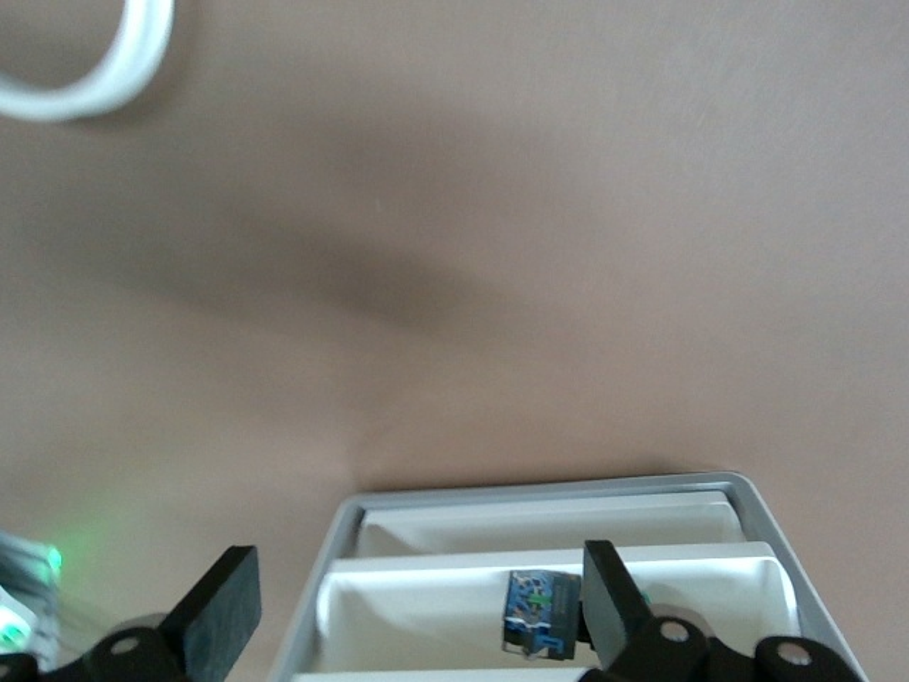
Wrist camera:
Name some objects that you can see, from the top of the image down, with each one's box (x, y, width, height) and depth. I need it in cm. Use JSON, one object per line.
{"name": "white plastic ring", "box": [0, 0, 175, 122], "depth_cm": 27.2}
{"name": "white compartment tray", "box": [354, 492, 390, 65], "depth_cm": 34.4}
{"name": "white compartment tray", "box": [305, 543, 493, 138], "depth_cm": 32.5}

